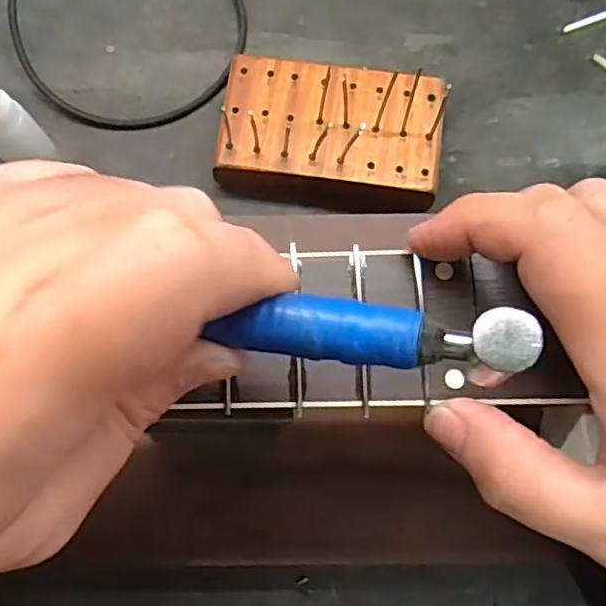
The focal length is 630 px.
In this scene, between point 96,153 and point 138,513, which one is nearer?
point 138,513

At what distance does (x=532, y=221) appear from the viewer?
18.0cm

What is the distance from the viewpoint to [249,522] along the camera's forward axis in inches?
11.23

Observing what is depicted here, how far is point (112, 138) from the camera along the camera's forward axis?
0.364 m

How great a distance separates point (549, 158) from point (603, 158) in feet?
0.103

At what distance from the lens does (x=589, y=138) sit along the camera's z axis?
1.249ft

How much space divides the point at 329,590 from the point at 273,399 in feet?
0.499

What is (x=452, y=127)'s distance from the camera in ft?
1.237

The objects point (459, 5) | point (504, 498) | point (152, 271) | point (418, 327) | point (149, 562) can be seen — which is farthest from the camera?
point (459, 5)

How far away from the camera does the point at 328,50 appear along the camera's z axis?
39.2cm

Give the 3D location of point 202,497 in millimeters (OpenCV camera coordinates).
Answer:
(-47, 90, 287)

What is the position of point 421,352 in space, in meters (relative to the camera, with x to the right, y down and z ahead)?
(0.026, 0.011, 0.137)

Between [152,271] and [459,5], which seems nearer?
[152,271]

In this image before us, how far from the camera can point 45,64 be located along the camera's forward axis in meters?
0.368

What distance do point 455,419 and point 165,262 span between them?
125 mm

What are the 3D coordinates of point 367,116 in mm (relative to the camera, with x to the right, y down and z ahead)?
(35, -103, 347)

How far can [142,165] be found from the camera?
362 mm

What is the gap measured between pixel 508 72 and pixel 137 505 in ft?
1.077

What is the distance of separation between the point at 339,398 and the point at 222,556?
0.410ft

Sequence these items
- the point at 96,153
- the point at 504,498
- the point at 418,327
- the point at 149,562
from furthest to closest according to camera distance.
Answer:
the point at 96,153, the point at 149,562, the point at 504,498, the point at 418,327

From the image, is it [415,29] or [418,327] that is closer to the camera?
[418,327]

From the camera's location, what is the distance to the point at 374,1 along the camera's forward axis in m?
0.400

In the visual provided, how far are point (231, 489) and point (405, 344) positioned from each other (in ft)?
0.586
